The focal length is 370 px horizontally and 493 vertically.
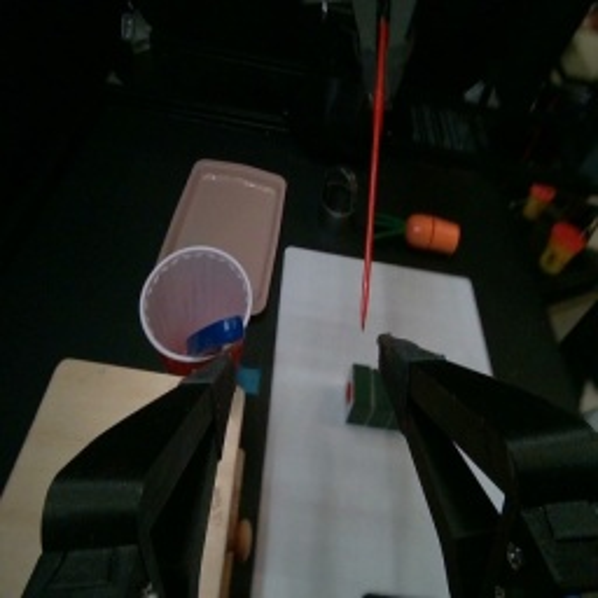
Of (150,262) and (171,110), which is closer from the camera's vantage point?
(150,262)

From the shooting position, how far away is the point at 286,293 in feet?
1.54

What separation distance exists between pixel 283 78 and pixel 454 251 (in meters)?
0.40

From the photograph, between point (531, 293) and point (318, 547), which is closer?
point (318, 547)

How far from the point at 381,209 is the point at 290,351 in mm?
250

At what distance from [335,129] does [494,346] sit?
344 millimetres

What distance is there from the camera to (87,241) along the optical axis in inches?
18.24

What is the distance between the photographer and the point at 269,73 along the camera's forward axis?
2.268 ft

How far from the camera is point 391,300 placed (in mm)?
488

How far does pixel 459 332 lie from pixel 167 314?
360 mm

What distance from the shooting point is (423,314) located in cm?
48.5

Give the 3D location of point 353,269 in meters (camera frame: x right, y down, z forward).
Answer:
(0.074, -0.033, 0.504)

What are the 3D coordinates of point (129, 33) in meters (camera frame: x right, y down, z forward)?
(-0.306, -0.362, 0.652)

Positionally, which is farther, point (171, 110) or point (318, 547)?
point (171, 110)

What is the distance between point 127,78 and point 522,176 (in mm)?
704

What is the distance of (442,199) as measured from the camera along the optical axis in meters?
0.61

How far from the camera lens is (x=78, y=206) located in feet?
1.60

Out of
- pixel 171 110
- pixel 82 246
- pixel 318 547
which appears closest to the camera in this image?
pixel 318 547

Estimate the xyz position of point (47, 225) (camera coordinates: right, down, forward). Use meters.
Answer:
(-0.324, -0.074, 0.467)

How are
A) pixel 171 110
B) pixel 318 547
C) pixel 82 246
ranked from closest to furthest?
pixel 318 547, pixel 82 246, pixel 171 110

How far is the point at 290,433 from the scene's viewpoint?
0.38 metres

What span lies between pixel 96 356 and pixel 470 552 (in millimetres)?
398

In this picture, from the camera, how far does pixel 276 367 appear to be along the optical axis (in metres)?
0.42
